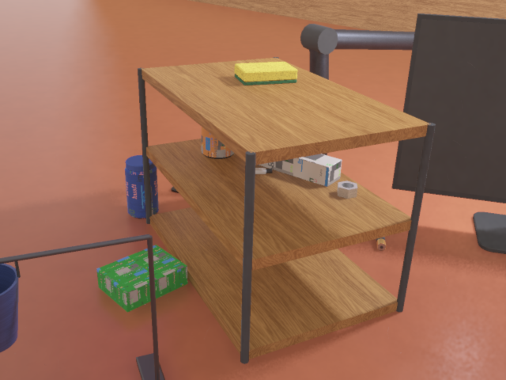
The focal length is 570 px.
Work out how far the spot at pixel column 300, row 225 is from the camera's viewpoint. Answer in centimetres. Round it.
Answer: 87
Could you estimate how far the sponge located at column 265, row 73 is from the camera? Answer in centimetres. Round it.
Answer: 99
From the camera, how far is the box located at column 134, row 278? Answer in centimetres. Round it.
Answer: 97
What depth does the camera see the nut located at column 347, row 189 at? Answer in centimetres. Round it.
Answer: 95
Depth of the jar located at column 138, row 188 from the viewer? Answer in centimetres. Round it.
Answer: 120
